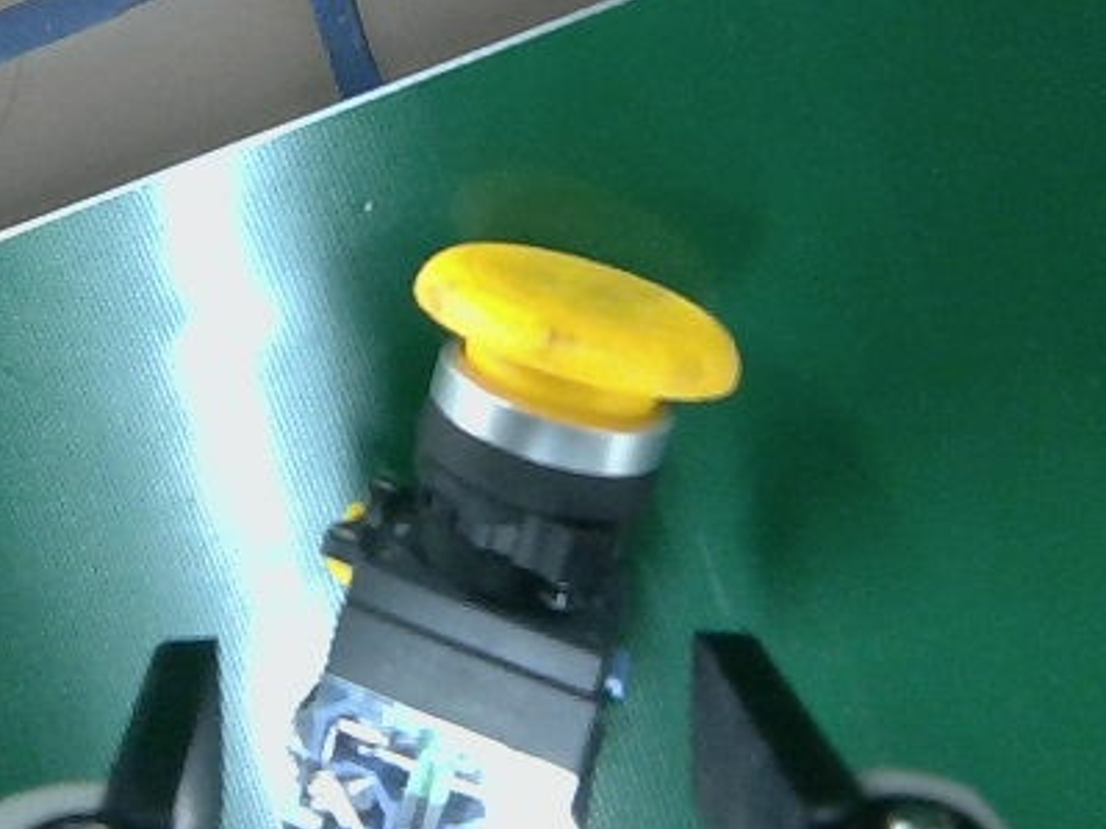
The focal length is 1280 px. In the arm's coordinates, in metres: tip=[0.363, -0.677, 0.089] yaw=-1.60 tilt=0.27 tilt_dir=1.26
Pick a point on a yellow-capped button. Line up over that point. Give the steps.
Yellow-capped button: at (577, 339)
Going straight down, the gripper lands at: (455, 709)
Gap right in the picture ≈ 0.016 m
Gap up in the picture ≈ 0.046 m
Picture right, in the arm's axes = (cos(yaw), sin(yaw)) = (cos(-1.60), sin(-1.60)) = (-0.029, -1.000)
Picture up, in the arm's axes = (-sin(yaw), cos(yaw)) = (1.000, -0.029)
Move = gap right × picture right + gap up × picture up = 0.016 × (-0.029, -1.000) + 0.046 × (1.000, -0.029) = (0.046, -0.017) m
Goal = tip + move = (0.363, -0.677) + (0.046, -0.017) = (0.409, -0.694) m
Length of the move = √(0.046² + (-0.017)²) = 0.049 m
Lined up before the move (within 0.02 m)? 0.049 ≥ 0.02, so no
